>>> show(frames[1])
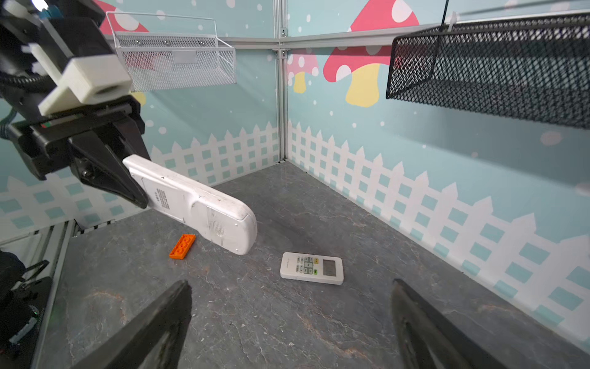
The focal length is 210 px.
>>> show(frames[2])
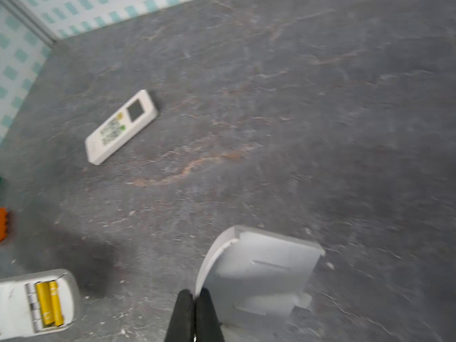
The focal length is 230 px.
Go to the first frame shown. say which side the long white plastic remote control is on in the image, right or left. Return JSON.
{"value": "left"}
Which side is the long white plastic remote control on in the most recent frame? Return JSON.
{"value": "left"}
